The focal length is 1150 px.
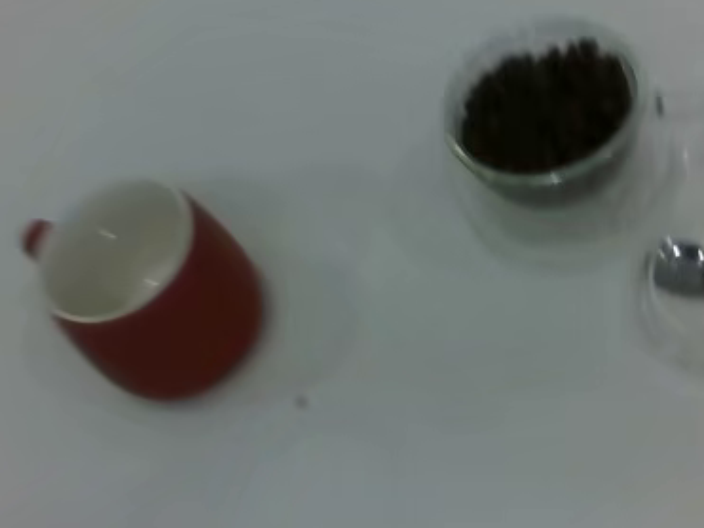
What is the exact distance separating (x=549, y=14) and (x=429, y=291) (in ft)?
0.572

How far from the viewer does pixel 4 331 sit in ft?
2.064

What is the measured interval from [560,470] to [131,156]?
1.034ft

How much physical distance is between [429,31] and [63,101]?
229 mm

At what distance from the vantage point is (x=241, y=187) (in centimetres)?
63.3

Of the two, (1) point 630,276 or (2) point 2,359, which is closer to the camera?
(1) point 630,276

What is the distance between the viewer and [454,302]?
55.6 cm

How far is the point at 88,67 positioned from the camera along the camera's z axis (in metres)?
0.719

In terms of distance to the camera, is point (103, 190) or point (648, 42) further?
point (648, 42)

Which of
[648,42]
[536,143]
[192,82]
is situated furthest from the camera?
[192,82]

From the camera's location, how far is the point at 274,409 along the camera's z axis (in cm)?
55.5

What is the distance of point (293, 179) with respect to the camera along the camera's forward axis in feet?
2.050

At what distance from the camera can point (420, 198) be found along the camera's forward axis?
594 mm

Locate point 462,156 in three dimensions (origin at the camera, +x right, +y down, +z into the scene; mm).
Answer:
(48, -47, 514)

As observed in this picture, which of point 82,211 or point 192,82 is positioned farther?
point 192,82

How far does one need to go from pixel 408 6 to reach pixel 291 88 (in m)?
0.081

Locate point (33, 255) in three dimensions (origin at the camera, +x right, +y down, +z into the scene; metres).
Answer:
(-0.176, -0.005, 0.635)

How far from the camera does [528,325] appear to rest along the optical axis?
53.9cm

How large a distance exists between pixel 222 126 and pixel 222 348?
0.523 ft

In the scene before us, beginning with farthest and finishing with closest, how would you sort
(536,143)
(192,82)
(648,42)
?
(192,82) → (648,42) → (536,143)

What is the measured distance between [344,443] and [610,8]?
272 millimetres

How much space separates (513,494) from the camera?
1.636 feet

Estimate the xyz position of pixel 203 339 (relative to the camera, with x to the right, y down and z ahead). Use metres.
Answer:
(-0.070, 0.035, 0.542)
